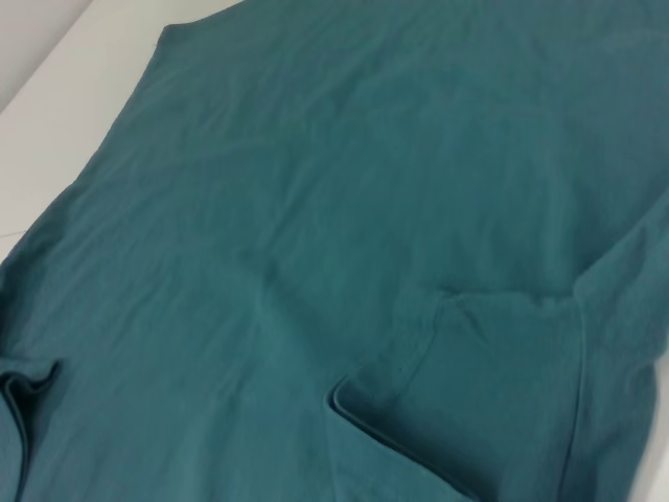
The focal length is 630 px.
<question>Am I right that the surface at (162, 207) is closer to the camera than the shirt at (315, 209), or not?</question>
<answer>no</answer>
<question>Am I right that the surface at (594, 111) is closer to the camera than the surface at (382, 172), or not?</question>
<answer>yes</answer>
<question>Am I right that the surface at (148, 225) is closer to the camera than the surface at (284, 200), or not?</question>
<answer>no</answer>
